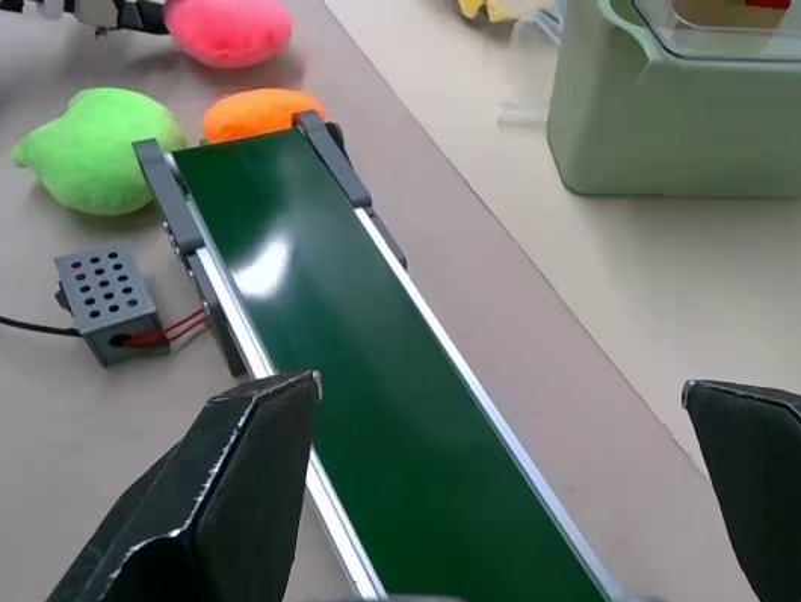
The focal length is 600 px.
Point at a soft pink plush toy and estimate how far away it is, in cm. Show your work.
Position in the image: (225, 34)
Endpoints: (171, 34), (290, 34)
Apparent span = 290 − 171 = 119 px
True span ≈ 8.8 cm
Distance from the camera = focal length × true span / apparent span = 600 × 8.8 / 119 = 44.4 cm
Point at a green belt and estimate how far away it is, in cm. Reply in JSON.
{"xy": [445, 507], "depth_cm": 24.7}
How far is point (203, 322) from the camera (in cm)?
35.0
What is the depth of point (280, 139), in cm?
36.8
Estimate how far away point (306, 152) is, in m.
0.367
